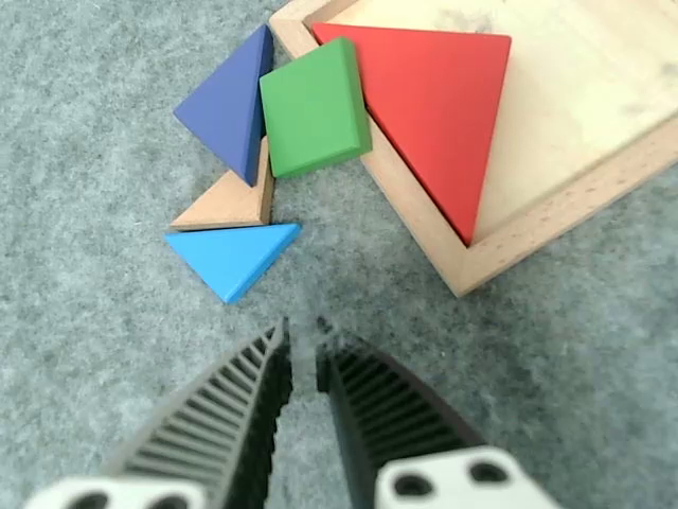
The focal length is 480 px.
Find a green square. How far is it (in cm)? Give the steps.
Position in the image: (315, 107)
Edge pixels: (303, 56), (323, 166)
Size in the image = sqrt((323 - 303)^2 + (166 - 56)^2) = 112 px
Real size ≈ 3.7 cm
Distance = focal length * real size / size in the image = 480 * 3.7 / 112 = 15.9 cm
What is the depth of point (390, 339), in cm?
14.9
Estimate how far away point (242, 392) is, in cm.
10.1
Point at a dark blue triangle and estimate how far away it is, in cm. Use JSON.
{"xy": [228, 107], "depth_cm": 17.1}
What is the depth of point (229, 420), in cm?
9.3
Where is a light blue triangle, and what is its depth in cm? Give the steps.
Position in the image: (232, 258)
Edge pixels: (232, 228), (238, 298)
Size in the image = sqrt((238 - 232)^2 + (298 - 228)^2) = 70 px
Real size ≈ 2.3 cm
Distance = focal length * real size / size in the image = 480 * 2.3 / 70 = 15.8 cm
